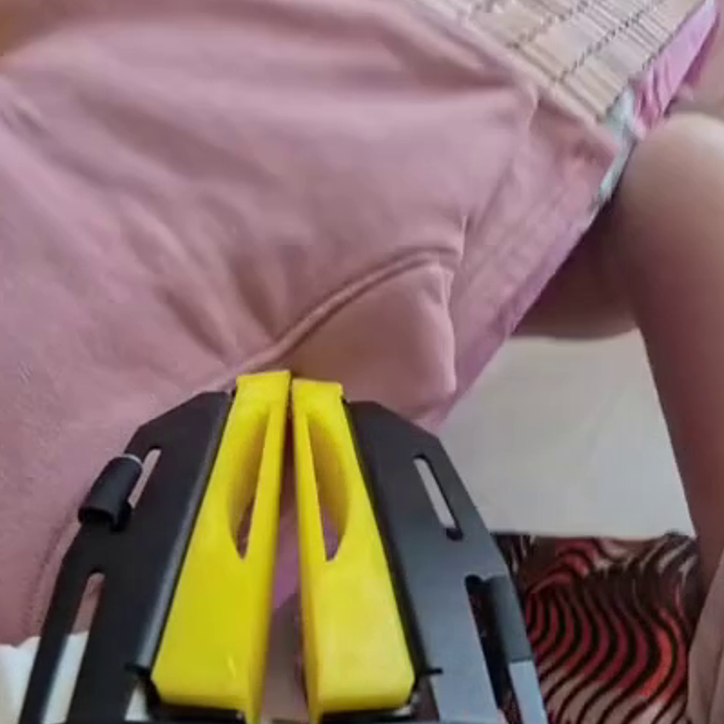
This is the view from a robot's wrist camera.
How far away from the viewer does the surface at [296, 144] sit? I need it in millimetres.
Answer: 256
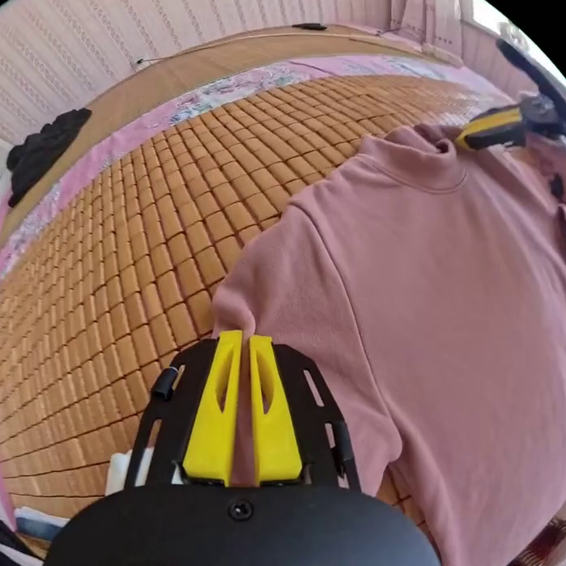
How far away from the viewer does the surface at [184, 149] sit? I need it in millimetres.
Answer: 341
